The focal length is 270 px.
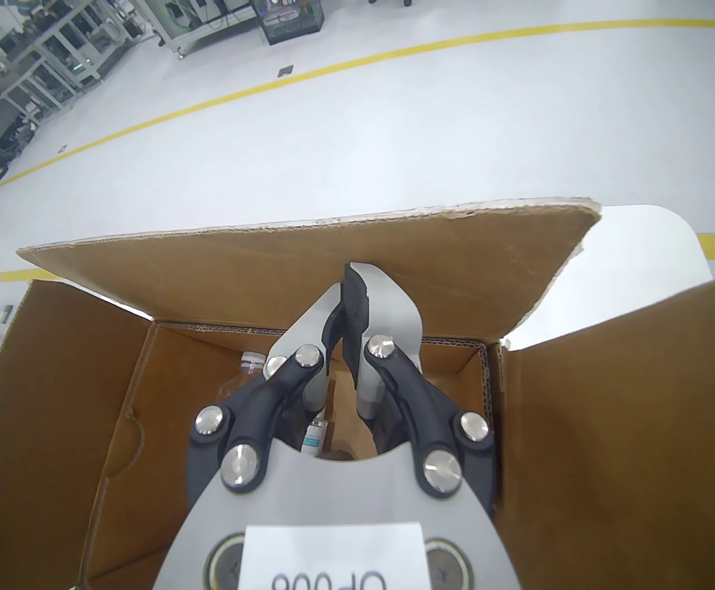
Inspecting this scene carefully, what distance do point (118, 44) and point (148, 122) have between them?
291.3cm

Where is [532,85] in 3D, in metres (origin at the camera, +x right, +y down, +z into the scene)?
(0.936, -1.002, 1.247)

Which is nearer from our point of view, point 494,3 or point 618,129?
point 618,129

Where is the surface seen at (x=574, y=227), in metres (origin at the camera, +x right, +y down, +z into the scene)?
(0.079, -0.020, 0.088)

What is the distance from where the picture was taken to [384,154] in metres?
1.334

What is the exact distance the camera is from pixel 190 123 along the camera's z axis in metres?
2.006

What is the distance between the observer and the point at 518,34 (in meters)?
1.422

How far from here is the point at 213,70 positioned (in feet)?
7.542

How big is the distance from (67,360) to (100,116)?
3988 mm

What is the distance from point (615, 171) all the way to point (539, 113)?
0.436 m

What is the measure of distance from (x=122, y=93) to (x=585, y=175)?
4.276 metres

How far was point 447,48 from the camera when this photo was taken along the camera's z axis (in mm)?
1537

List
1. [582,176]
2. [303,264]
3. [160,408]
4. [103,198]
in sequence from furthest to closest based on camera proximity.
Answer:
[103,198] → [582,176] → [160,408] → [303,264]

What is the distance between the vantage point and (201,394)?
30.6 centimetres

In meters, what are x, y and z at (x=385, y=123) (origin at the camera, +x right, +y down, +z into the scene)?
(0.205, -0.870, 1.418)

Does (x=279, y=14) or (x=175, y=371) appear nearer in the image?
(x=175, y=371)

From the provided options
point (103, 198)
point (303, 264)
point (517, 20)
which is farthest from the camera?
point (103, 198)

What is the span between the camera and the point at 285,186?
1436mm

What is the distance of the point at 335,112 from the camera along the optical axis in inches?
61.84

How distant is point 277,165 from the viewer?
1.521 m

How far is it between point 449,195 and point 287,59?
1853 mm

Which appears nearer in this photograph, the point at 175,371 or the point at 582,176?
the point at 175,371

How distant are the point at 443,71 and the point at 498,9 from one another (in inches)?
29.17
